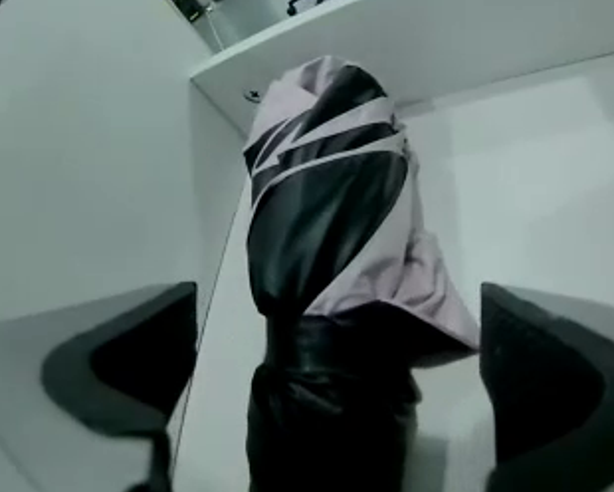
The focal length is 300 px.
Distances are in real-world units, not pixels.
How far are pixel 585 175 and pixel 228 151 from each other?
0.22 meters

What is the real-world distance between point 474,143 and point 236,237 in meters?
0.15

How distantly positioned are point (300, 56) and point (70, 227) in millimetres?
145

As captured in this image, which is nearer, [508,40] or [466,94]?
[508,40]

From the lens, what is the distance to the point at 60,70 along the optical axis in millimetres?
106

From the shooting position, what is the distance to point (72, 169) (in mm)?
122

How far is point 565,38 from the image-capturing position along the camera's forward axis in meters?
0.09

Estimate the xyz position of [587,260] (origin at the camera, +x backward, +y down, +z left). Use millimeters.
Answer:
(-84, 13, -98)

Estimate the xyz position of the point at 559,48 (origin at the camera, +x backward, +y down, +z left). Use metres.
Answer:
(-0.091, -0.084, -0.122)

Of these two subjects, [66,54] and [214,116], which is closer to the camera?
[66,54]

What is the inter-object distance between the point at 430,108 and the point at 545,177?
0.07m

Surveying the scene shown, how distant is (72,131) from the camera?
0.388 feet

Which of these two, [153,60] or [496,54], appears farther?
[153,60]

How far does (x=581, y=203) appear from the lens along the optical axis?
9.0cm

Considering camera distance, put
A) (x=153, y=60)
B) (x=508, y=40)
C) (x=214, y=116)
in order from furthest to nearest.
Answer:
(x=214, y=116), (x=153, y=60), (x=508, y=40)

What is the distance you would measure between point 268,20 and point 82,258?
2291 mm

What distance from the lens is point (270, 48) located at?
13.9 cm

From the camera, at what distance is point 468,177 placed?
0.12 metres

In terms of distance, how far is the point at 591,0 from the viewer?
0.07 metres

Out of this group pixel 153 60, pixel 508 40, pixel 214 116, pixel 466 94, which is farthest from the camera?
pixel 214 116

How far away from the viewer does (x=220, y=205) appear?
206mm

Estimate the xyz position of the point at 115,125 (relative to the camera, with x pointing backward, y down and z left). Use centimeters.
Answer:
(-13.8, -5.7, 10.5)
